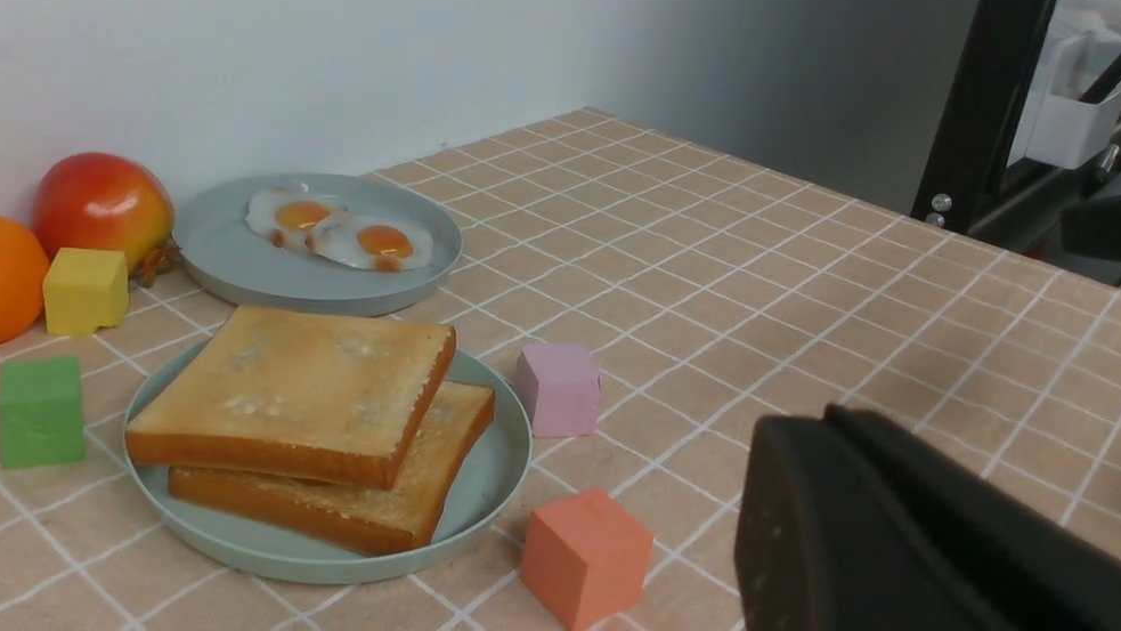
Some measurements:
How far should the jaws open to grab the pink block near (555, 378)? Give it in millimetres.
Approx. 43 millimeters

Can you tell how far the toast slice near (297, 401) is from the camera? Give it in millimetres.
Approx. 453 millimeters

The yellow cube near (83, 290): how wide? Give it in millimetres.
Approx. 44 millimeters

Which is farther out, the green cube near (38, 395) or the yellow cube near (83, 290)?
The yellow cube

